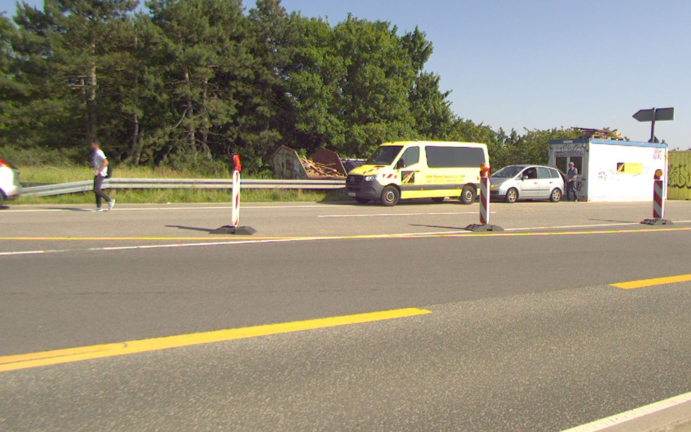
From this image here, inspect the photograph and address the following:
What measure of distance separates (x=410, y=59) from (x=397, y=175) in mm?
16769

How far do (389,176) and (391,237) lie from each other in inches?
343

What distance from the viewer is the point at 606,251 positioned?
31.7 feet

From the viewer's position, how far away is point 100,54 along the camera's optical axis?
30.4 m

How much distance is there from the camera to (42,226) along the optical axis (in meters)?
10.7

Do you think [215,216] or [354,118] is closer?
[215,216]

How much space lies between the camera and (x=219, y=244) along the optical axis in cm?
930

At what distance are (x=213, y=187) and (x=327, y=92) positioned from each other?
1108 centimetres

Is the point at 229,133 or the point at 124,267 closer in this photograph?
the point at 124,267

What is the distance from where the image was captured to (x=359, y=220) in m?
13.0

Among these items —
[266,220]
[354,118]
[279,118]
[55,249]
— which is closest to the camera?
[55,249]

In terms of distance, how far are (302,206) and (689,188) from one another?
22.8m

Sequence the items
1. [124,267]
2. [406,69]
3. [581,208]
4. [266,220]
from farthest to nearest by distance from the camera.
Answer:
1. [406,69]
2. [581,208]
3. [266,220]
4. [124,267]

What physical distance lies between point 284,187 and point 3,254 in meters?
13.3

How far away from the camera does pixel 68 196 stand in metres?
17.4

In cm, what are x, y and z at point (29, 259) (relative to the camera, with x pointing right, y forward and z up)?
(-424, 782, -54)

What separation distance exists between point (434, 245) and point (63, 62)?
2724 centimetres

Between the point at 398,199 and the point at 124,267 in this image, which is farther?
the point at 398,199

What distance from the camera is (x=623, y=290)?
697cm

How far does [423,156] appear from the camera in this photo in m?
19.6

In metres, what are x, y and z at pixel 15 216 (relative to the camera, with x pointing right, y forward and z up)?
(-6.99, 12.32, 0.03)

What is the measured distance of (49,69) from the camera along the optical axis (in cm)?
3022

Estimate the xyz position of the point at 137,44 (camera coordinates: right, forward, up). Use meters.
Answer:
(-10.55, 28.34, 8.41)
